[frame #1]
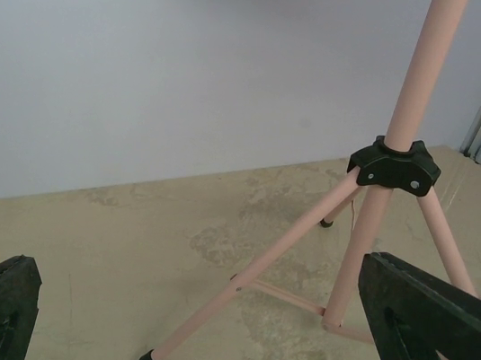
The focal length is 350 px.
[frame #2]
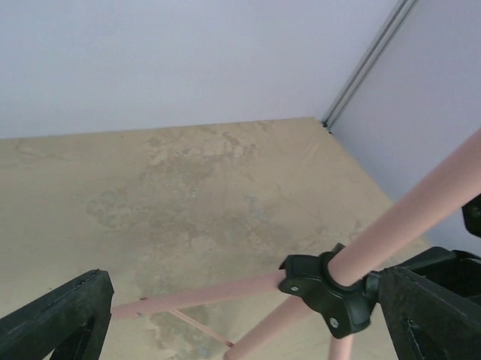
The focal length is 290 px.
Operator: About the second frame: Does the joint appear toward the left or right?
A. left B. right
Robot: B. right
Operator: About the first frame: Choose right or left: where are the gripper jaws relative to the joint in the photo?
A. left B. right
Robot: A. left
